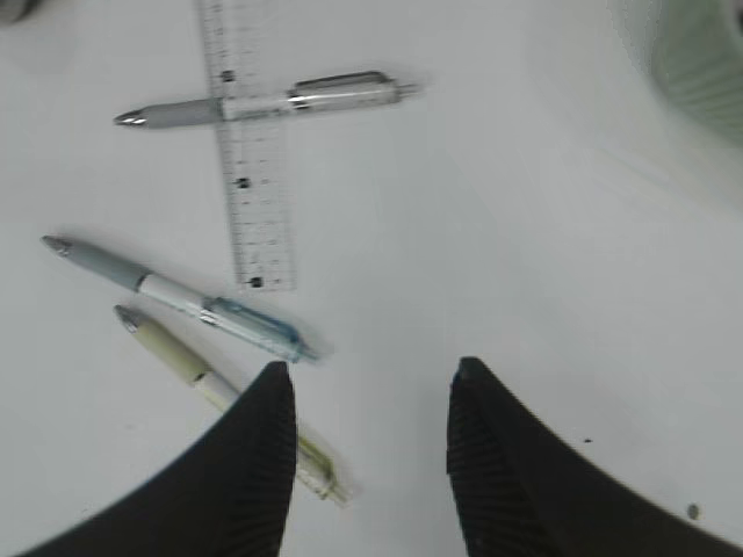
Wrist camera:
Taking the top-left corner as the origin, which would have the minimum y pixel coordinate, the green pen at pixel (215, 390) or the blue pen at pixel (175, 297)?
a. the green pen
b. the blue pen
b
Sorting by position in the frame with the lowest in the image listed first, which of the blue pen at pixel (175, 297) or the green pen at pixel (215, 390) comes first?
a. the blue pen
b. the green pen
b
